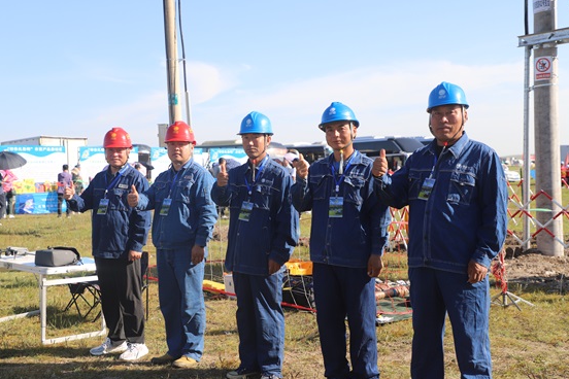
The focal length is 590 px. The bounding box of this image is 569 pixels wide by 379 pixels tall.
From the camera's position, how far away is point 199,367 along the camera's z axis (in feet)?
16.4

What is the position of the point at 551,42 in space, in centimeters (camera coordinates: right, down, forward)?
(431, -237, 952)

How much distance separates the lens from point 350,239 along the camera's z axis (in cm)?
400

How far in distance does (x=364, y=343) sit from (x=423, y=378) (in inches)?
19.7

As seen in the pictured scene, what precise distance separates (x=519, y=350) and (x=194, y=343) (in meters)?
2.93

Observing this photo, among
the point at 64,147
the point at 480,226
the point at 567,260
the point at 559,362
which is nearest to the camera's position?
the point at 480,226

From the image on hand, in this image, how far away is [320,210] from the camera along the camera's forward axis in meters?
4.21

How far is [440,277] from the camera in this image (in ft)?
11.6

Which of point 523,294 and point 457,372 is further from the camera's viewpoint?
point 523,294

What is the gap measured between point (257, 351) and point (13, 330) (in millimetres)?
3248

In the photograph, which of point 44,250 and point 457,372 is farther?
point 44,250

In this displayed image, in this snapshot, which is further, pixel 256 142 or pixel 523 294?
pixel 523 294

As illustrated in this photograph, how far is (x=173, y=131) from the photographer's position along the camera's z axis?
5.12m

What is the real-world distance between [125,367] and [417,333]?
2700mm

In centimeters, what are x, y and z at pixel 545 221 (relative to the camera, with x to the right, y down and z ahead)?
(447, 56, 1011)

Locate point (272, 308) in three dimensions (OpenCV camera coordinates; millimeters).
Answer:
(-93, 925, 4551)

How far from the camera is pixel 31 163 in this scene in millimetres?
21896

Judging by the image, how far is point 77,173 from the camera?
20.2m

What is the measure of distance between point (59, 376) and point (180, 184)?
6.23 feet

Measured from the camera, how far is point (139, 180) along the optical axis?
212 inches

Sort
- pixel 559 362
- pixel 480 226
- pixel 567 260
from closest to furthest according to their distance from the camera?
pixel 480 226 → pixel 559 362 → pixel 567 260

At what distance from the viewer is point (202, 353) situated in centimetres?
528

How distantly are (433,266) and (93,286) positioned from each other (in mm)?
4343
